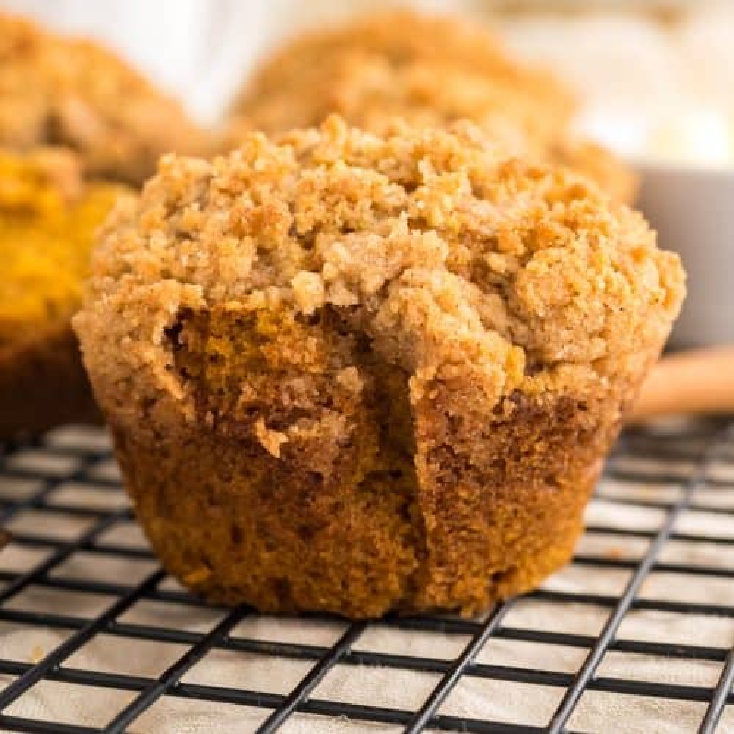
**Question:** Width of the pumpkin muffin located at (370, 364) please. Tell me briefly.
**Answer:** Just about 73 mm.

**Question:** What's the biggest dimension of the baked muffin top located at (383, 263)? Answer in a sentence.
**Answer:** It measures roughly 73 mm.

**Question:** Guess how far the pumpkin muffin located at (370, 364) is from the lens. Tell me briefly.
**Answer:** 260 mm, roughly.

